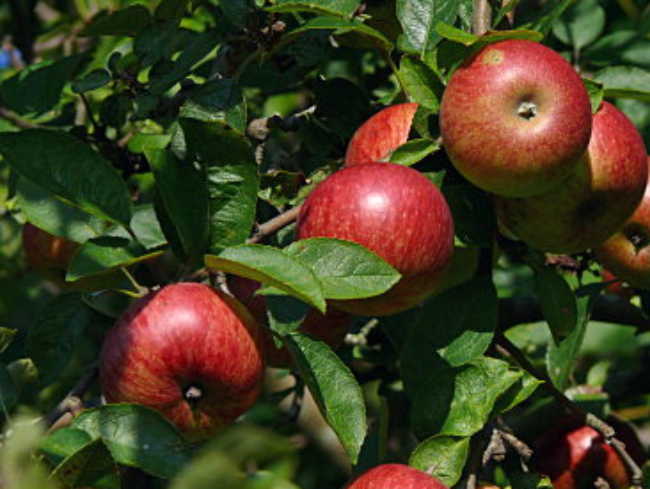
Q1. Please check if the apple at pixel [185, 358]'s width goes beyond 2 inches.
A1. Yes.

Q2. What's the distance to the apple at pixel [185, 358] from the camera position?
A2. ~34.6 inches.

